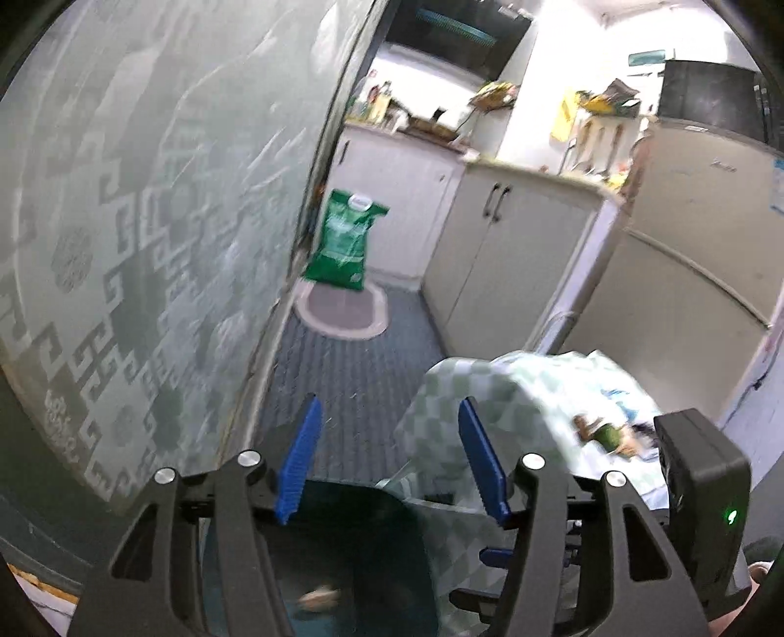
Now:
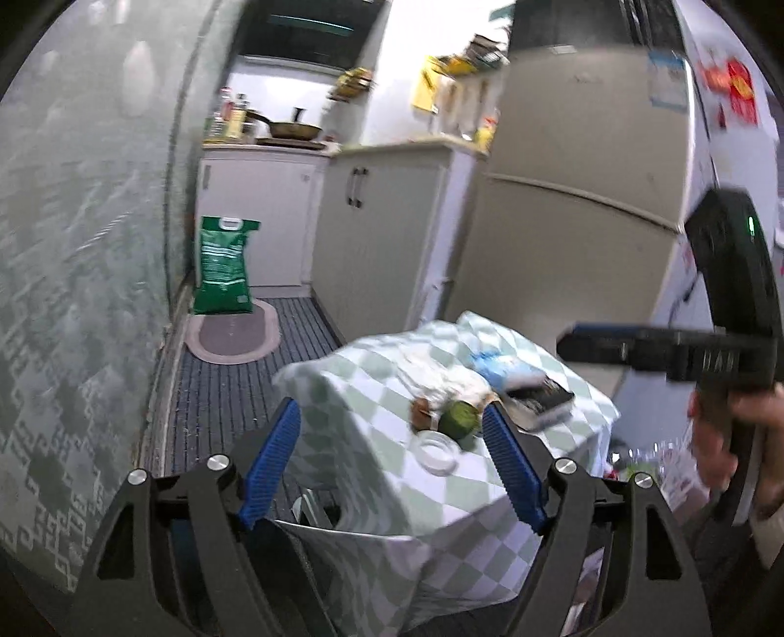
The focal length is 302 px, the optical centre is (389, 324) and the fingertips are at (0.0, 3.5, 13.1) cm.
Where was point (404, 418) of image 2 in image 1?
[572, 428]
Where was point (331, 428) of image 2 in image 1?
[503, 424]
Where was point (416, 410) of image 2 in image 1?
[580, 424]
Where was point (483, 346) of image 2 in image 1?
[616, 384]
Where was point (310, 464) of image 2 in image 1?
[449, 454]
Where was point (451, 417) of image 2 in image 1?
[605, 436]
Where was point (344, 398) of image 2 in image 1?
[536, 403]
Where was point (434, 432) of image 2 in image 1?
[596, 445]
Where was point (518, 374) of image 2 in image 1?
[644, 412]
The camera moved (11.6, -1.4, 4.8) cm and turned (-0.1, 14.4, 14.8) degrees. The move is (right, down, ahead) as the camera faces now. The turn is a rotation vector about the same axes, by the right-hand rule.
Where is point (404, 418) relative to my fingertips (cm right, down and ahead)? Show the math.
Match in image 1: (572, 428)
Lens distortion: too large to triangulate
Depth by eye ≈ 22.3 cm
Right of the camera ≈ 1.2 cm
Down from the camera ≈ 7.2 cm
From the fingertips = (right, down, depth) - fingertips = (1.2, 7.2, 22.3) - (0.0, 3.5, 13.1) = (1.2, 3.7, 9.2) cm
If I closed now, would that point be between the fingertips? no
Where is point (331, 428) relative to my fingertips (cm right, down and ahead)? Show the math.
Match in image 1: (503, 424)
Lens distortion: too large to triangulate
Depth by eye ≈ 25.1 cm
Right of the camera ≈ -5.0 cm
Down from the camera ≈ 9.1 cm
From the fingertips = (right, down, depth) - fingertips = (-5.0, 9.1, 25.1) - (0.0, 3.5, 13.1) = (-5.0, 5.6, 12.0) cm
If I closed now, would that point be between the fingertips? no
